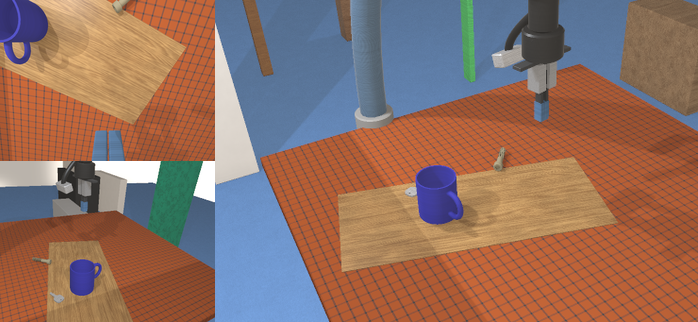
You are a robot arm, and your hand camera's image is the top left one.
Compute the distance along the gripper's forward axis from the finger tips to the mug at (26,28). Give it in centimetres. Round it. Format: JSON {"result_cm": 12}
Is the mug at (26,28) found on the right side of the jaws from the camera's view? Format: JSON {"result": false}
